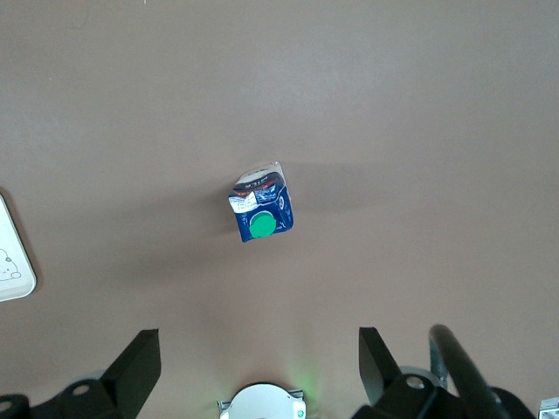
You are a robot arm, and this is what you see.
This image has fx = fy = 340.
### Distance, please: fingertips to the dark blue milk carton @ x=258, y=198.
About 0.272m straight-line.

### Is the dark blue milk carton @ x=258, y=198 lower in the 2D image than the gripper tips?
No.

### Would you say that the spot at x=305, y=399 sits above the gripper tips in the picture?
No.

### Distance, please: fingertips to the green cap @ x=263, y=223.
About 0.269m straight-line.

